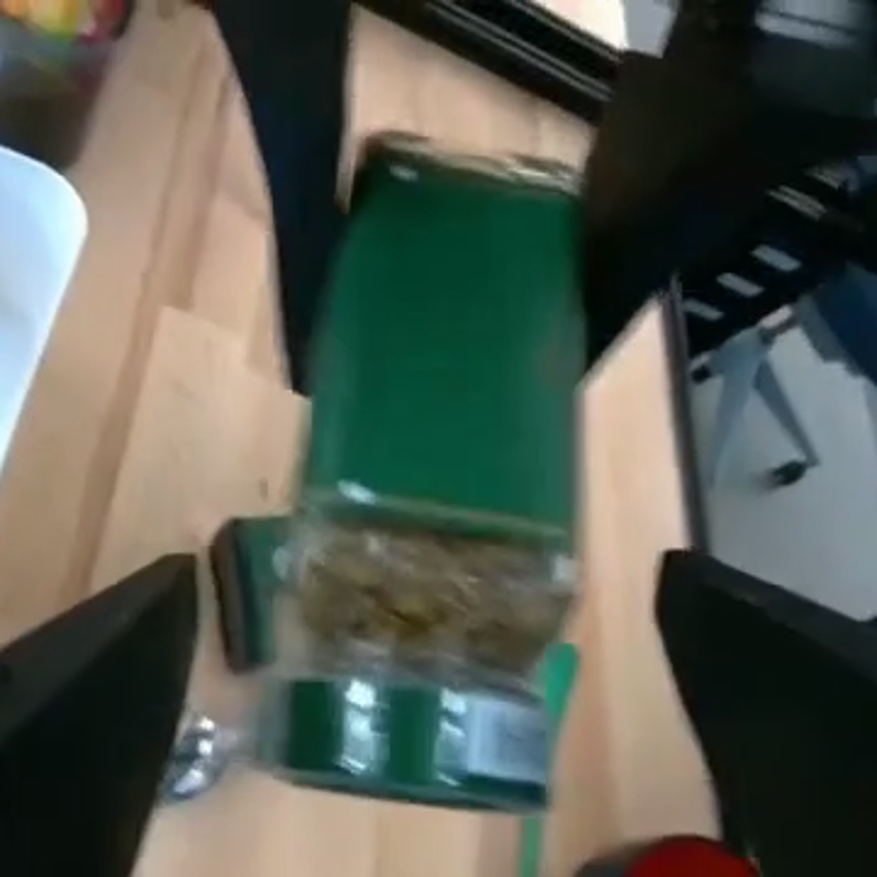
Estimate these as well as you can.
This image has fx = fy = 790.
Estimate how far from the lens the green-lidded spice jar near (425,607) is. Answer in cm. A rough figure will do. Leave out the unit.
11
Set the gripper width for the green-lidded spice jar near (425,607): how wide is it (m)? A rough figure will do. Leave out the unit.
0.04
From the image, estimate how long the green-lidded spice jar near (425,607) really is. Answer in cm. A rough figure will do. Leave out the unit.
10
